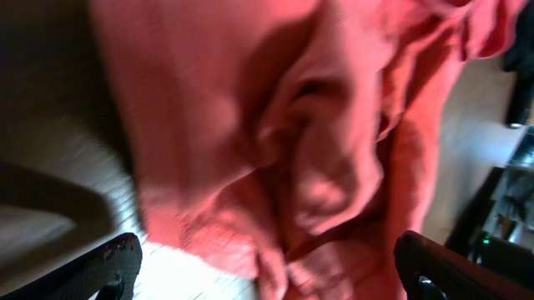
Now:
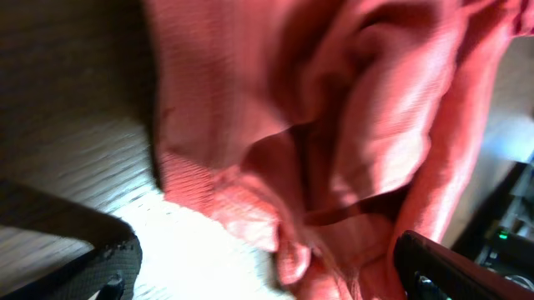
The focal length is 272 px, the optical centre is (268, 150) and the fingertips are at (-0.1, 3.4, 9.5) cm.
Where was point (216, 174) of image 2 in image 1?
[192, 216]
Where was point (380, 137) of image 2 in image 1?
[329, 178]
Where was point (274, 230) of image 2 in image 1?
[252, 258]
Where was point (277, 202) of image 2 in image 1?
[252, 234]
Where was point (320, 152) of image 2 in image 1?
[287, 187]
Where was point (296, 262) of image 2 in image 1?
[275, 286]
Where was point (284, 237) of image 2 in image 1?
[262, 265]
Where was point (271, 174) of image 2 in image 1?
[244, 209]
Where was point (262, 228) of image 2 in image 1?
[241, 258]
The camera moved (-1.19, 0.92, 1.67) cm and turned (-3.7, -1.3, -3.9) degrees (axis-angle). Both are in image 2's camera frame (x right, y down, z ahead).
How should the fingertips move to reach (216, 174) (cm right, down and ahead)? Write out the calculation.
In image 1: (192, 216)
Lens distortion: small
With the camera's turn undone = (192, 216) rotated by (3.7, 1.3, 3.9) degrees = (196, 192)
Disparity in x = 196 - 216 = -20 px
Pixels from centre = 196 - 268 = -72 px
Depth = (focal length * move right - pixels from centre * move ahead) / disparity = (272 * (-1.19) - (-72) * 1.67) / (-20) = (-323.68 - (-120.24)) / (-20) = -203.44 / (-20) = 10.2 cm
Right of the camera = (x - centre x) * depth / focal length = (216 - 268) * 10.2 / 272 = -1.9 cm
Down from the camera = (y - centre y) * depth / focal length = (174 - 150) * 10.2 / 272 = 0.9 cm
Offset = (right, down, depth) - fingertips = (-1.9, 0.9, 10.2) - (-0.1, 3.4, 9.5) = (-1.8, -2.5, 0.7) cm
Would the fingertips close on that exact spot? no
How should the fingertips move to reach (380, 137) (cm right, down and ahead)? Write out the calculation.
In image 1: (329, 178)
Lens distortion: small
With the camera's turn undone = (329, 178) rotated by (3.7, 1.3, 3.9) degrees = (334, 165)
Disparity in x = 334 - 380 = -46 px
Pixels from centre = 334 - 268 = 66 px
Depth = (focal length * move right - pixels from centre * move ahead) / disparity = (272 * (-1.19) - 66 * 1.67) / (-46) = (-323.68 - 110.22) / (-46) = -433.9 / (-46) = 9.4 cm
Right of the camera = (x - centre x) * depth / focal length = (380 - 268) * 9.4 / 272 = 3.9 cm
Down from the camera = (y - centre y) * depth / focal length = (137 - 150) * 9.4 / 272 = -0.4 cm
Offset = (right, down, depth) - fingertips = (3.9, -0.4, 9.4) - (-0.1, 3.4, 9.5) = (4.0, -3.8, -0.1) cm
Would the fingertips close on that exact spot? no
